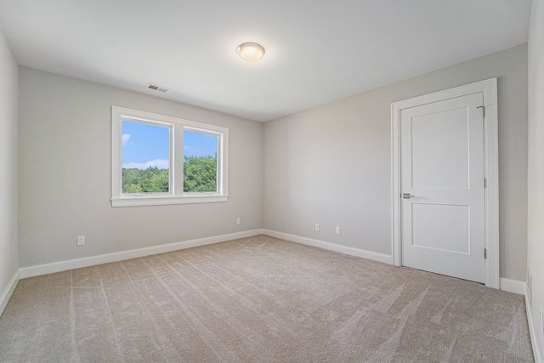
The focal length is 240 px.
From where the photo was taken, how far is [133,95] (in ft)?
12.1

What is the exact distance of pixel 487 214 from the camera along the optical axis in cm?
261

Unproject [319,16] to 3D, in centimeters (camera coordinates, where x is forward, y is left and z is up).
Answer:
(205, -40, 138)

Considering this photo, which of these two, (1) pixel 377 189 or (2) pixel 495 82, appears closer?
(2) pixel 495 82

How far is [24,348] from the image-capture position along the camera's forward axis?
5.30 ft

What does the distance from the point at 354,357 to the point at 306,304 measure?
711 millimetres

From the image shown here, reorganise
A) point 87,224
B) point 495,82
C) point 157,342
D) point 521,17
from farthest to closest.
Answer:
point 87,224
point 495,82
point 521,17
point 157,342

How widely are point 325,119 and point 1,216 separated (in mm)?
4154

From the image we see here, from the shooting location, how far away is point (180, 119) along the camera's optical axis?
165 inches

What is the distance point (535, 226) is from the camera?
1781mm

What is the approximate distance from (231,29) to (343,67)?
4.66 feet

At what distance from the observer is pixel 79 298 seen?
2326 millimetres

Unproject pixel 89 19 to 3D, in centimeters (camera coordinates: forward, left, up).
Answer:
(208, 155, 138)

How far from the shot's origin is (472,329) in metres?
1.84

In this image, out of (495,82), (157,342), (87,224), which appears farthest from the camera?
(87,224)

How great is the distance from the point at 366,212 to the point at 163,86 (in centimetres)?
350

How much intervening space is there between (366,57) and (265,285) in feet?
8.99

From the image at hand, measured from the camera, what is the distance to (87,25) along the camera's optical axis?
215cm

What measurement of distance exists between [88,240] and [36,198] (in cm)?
77

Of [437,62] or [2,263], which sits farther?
[437,62]

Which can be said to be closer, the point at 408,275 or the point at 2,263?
the point at 2,263

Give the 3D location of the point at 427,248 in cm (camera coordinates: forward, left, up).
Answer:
(306, -195, -84)

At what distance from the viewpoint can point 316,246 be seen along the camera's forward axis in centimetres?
430
